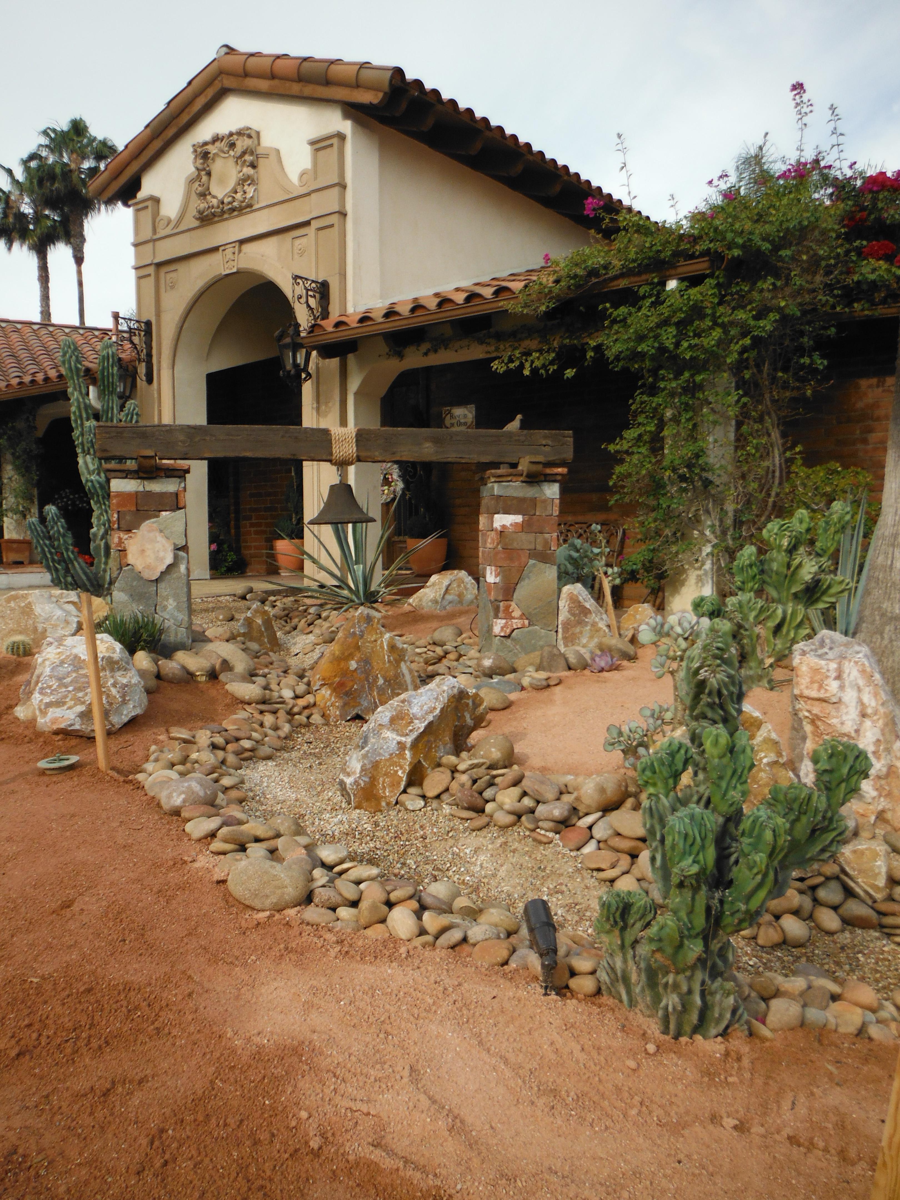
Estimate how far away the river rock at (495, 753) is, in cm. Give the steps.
Endpoints: (471, 752), (514, 752)
True size: about 21.0 cm
Size in the image = 514 - 471 = 43 px
Focal length: about 780 px
Depth = focal length * true size / size in the image = 780 * 21.0 / 43 = 380.9 cm
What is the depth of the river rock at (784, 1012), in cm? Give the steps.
Endpoints: (766, 1014), (802, 1014)
True size: about 9.8 cm
Size in the image = 802 - 766 = 36 px
Depth = focal length * true size / size in the image = 780 * 9.8 / 36 = 212.3 cm
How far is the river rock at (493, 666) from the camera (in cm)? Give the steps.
Endpoints: (475, 663), (513, 671)
True size: about 27.0 cm
Size in the image = sqrt((513 - 475)^2 + (671 - 663)^2) = 39 px
Depth = focal length * true size / size in the image = 780 * 27.0 / 39 = 540.0 cm
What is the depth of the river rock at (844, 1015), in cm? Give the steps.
Endpoints: (826, 1012), (863, 1013)
True size: about 10.1 cm
Size in the image = sqrt((863 - 826)^2 + (1013 - 1012)^2) = 37 px
Depth = focal length * true size / size in the image = 780 * 10.1 / 37 = 212.9 cm
